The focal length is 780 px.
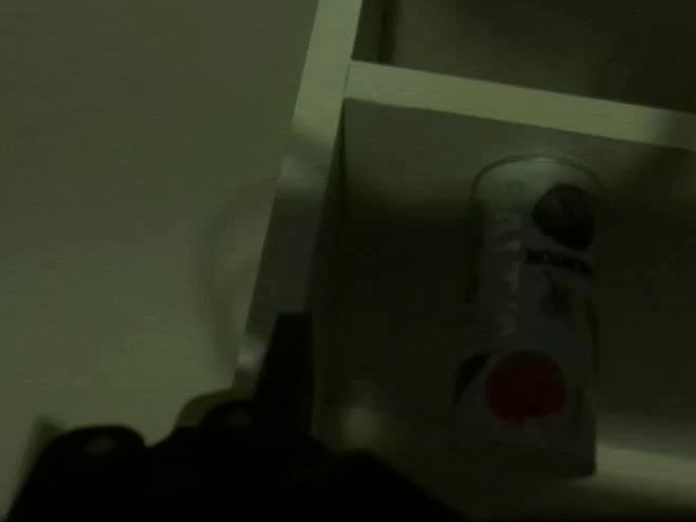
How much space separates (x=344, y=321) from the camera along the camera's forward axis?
398 mm

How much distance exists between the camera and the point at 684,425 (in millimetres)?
482

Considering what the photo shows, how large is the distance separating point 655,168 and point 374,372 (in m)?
0.266

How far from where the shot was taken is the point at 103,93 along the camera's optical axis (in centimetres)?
59.9

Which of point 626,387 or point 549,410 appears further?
point 626,387

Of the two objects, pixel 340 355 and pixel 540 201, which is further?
pixel 340 355

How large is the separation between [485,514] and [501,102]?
39.7 centimetres

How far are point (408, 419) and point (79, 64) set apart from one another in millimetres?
359

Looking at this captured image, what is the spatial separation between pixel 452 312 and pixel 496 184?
128 mm

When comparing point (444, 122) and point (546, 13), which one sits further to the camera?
point (546, 13)

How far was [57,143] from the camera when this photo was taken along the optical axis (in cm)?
62.0

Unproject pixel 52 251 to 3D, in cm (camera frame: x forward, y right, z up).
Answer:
(61.3, -22.9, 0.8)

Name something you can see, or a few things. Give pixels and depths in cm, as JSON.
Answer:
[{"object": "small bottle", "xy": [536, 300], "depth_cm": 22.1}]

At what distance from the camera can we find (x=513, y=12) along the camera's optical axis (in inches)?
17.27

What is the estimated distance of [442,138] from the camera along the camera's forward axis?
0.791ft

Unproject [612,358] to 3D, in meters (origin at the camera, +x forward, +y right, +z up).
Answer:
(0.397, 0.136, -0.050)

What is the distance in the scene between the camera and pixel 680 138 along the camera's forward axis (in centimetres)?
22.9

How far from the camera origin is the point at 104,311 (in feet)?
1.974
